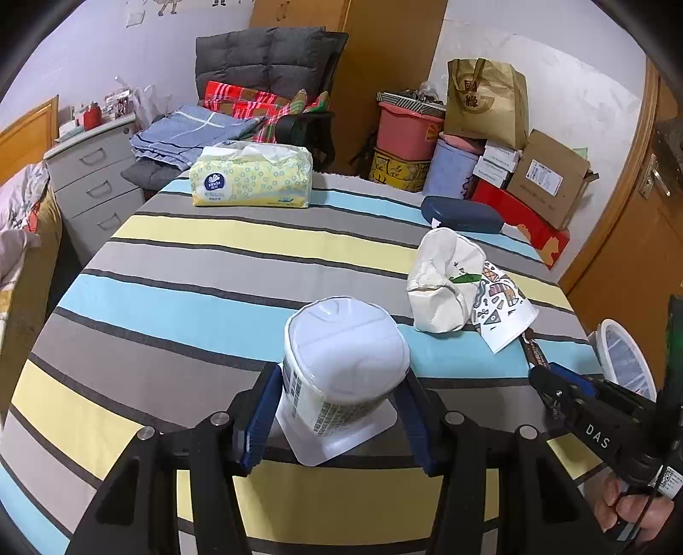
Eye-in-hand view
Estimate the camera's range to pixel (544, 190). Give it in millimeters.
592mm

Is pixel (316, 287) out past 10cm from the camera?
Yes

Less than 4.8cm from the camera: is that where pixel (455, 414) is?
No

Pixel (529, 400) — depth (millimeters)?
154mm

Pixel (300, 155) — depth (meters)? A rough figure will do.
0.26m

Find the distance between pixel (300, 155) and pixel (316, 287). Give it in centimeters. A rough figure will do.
17cm

